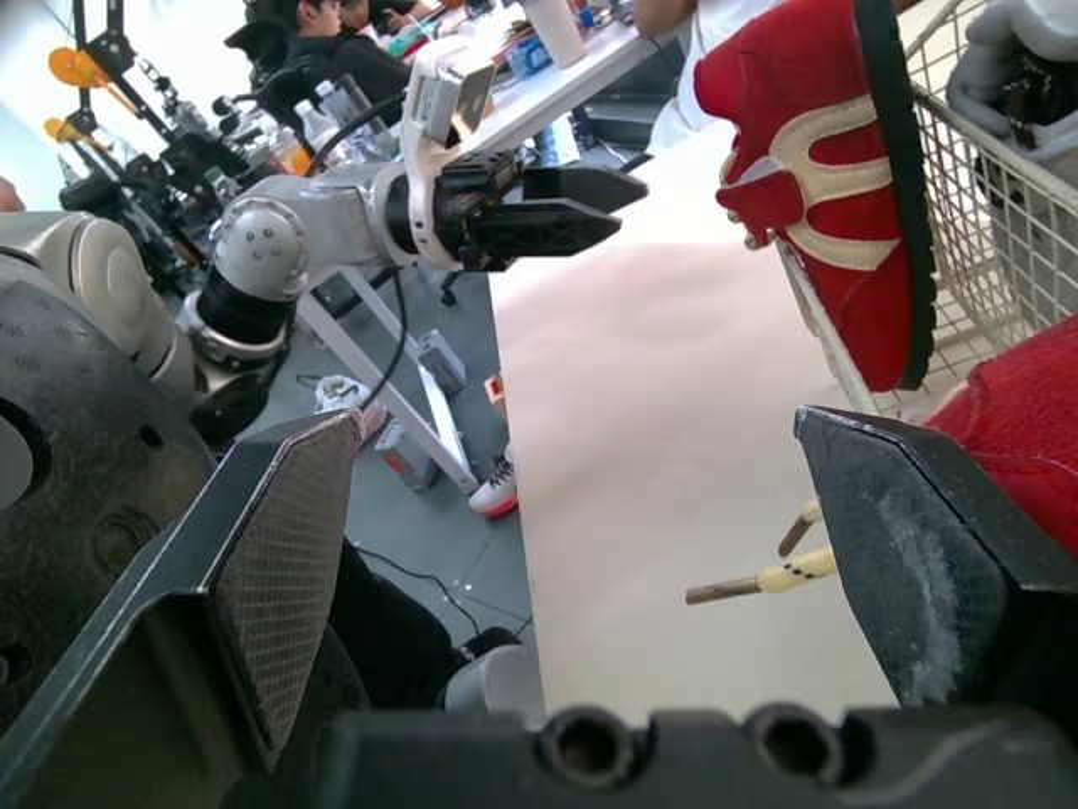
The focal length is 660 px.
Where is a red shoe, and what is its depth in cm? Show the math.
Pixel: (821, 172)
Edge pixels: (739, 217), (922, 179)
Size in pixels = sqrt((922 - 739)^2 + (217 - 179)^2) = 187 px
Actual size: about 6.2 cm
Depth = focal length * actual size / size in pixels = 660 * 6.2 / 187 = 21.9 cm
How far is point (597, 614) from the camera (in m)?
0.33
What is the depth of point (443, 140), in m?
0.37
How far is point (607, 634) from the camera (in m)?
0.32
